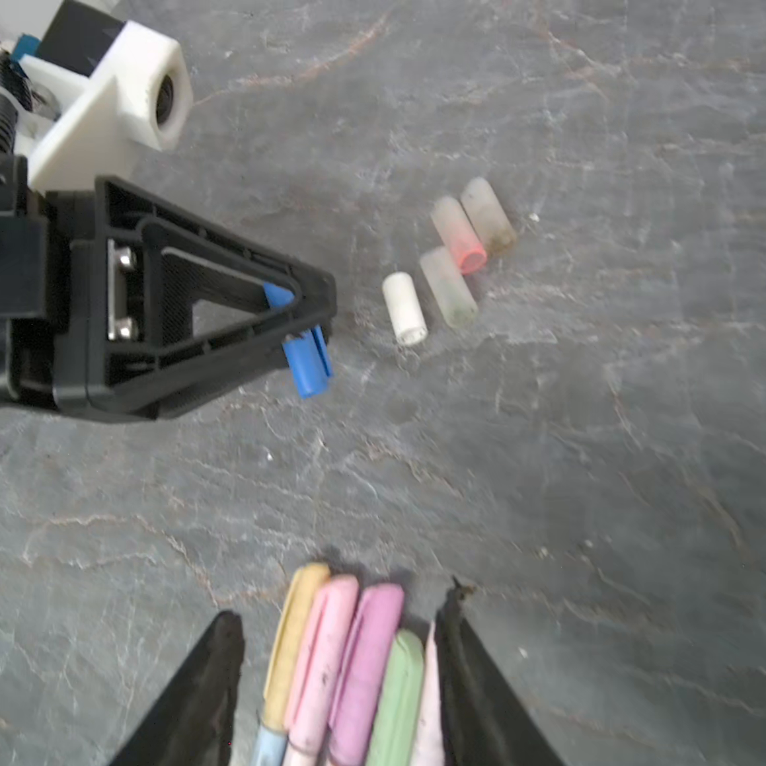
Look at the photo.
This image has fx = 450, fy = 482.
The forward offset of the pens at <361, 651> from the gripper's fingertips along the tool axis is 0.048 m.
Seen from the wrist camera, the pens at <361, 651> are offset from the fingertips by 0.012 m right.
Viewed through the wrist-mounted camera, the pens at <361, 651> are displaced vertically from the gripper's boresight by 0.073 m down.
